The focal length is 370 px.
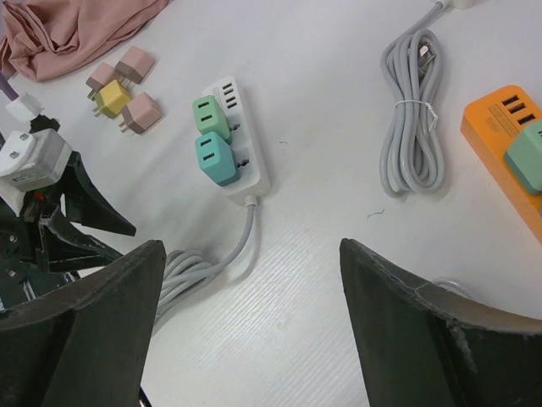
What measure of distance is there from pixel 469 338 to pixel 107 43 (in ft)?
2.233

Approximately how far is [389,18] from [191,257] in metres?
0.357

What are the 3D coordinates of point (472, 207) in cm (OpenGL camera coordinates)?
(17.9, -0.3, -33.4)

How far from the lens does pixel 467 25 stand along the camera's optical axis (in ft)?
1.287

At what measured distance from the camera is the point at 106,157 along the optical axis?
0.531m

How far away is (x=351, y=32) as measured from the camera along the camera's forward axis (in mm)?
444

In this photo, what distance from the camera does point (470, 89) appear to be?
14.53 inches

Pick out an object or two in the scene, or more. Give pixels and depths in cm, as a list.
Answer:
- orange socket strip [489, 119]: 32.1 cm
- teal plug [217, 158]: 35.7 cm
- green plug [210, 114]: 37.8 cm
- white socket strip [251, 153]: 40.3 cm

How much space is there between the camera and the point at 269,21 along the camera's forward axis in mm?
498

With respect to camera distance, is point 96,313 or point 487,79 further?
point 487,79

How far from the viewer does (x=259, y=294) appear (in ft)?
1.240

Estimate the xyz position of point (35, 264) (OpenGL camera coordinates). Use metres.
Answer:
(-0.233, -0.061, -0.348)

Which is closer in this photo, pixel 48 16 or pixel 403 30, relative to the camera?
pixel 403 30

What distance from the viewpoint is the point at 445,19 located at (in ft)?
1.324

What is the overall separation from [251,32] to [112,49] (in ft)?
0.862

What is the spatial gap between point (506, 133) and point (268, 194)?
0.228 meters

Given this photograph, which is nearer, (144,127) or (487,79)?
(487,79)

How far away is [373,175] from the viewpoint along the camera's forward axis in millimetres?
376
